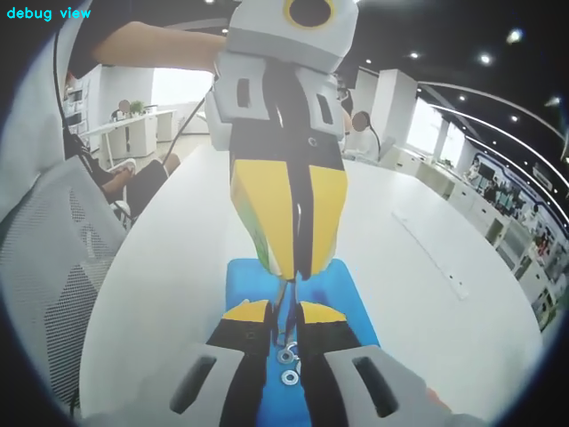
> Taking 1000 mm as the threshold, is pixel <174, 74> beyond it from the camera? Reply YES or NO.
YES
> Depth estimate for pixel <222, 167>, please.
498 mm
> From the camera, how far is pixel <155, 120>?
2487 mm
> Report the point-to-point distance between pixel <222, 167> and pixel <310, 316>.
495 mm
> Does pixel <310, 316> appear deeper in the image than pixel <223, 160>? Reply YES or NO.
NO
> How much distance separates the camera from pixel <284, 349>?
144 mm
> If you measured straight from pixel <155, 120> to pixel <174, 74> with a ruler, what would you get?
1626 mm
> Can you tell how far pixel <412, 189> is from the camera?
687 mm
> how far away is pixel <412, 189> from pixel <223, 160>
769 mm
